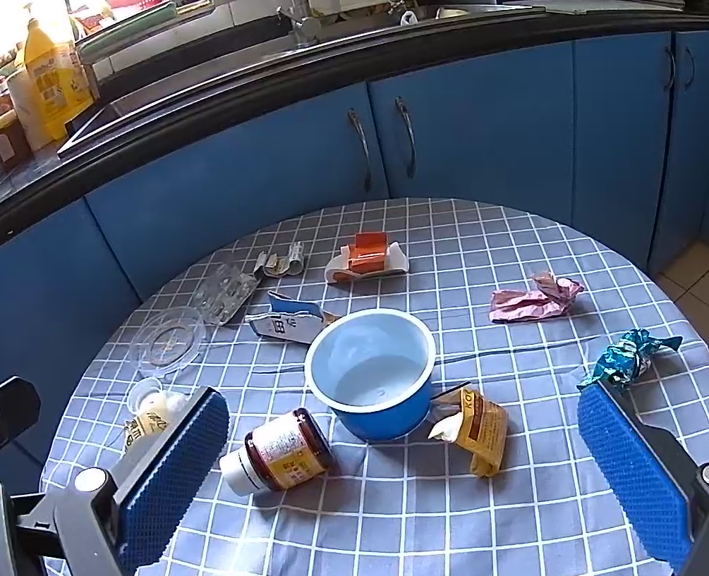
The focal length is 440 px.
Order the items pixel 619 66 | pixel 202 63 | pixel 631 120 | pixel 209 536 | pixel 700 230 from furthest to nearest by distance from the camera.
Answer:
pixel 700 230 → pixel 202 63 → pixel 631 120 → pixel 619 66 → pixel 209 536

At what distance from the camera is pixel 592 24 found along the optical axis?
55.6cm

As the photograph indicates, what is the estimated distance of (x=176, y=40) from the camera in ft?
2.611

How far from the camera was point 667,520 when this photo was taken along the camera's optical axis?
0.190 ft

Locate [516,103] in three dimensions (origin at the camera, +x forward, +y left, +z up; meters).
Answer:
(0.585, -0.243, 0.281)

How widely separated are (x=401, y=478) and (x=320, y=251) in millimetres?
279

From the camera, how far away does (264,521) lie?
0.253 meters

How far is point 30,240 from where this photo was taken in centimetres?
42.0

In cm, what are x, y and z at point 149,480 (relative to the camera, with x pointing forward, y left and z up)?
(7.9, 4.4, -4.1)

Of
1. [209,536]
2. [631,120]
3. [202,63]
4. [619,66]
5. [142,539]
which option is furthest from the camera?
[202,63]

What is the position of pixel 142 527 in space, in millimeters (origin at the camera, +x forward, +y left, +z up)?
(72, 45, -50)

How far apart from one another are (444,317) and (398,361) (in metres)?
0.066

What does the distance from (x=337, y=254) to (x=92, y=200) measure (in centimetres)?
30.3

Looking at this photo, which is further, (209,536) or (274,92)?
(274,92)

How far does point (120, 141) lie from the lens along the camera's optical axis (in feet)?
1.391

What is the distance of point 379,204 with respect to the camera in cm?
52.7

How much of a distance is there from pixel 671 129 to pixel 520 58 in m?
0.544

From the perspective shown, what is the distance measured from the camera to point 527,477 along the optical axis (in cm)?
23.6

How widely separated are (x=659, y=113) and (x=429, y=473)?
3.041 ft

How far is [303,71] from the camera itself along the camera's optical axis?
1.521 ft

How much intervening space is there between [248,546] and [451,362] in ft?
0.654

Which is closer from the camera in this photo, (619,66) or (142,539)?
(142,539)

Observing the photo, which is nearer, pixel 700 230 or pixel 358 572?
pixel 358 572
